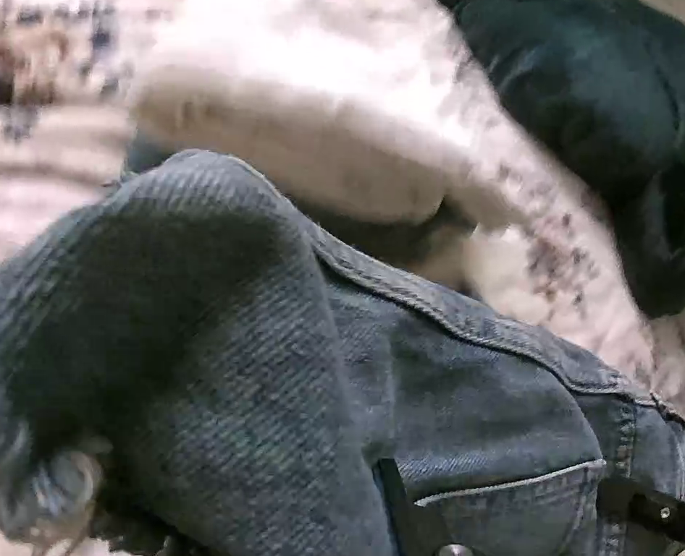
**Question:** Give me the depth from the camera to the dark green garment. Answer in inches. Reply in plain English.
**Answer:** The photo places the dark green garment at a depth of 23.6 inches.

